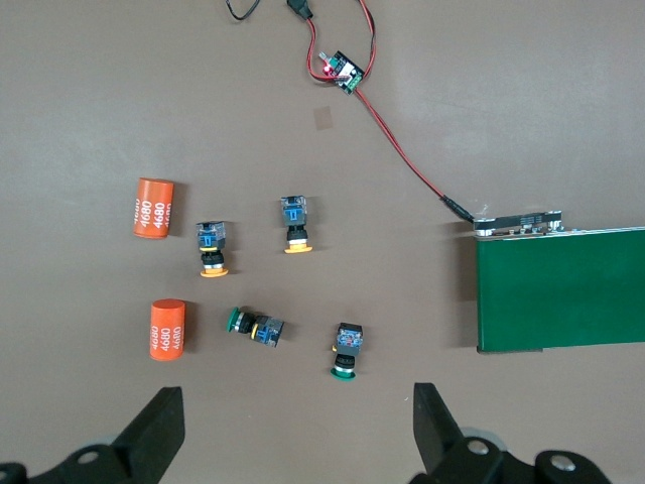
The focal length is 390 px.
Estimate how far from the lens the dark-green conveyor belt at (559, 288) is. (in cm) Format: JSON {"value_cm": 49.5}
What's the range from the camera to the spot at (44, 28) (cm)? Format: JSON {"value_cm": 54.0}
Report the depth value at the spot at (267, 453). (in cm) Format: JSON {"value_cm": 63.1}
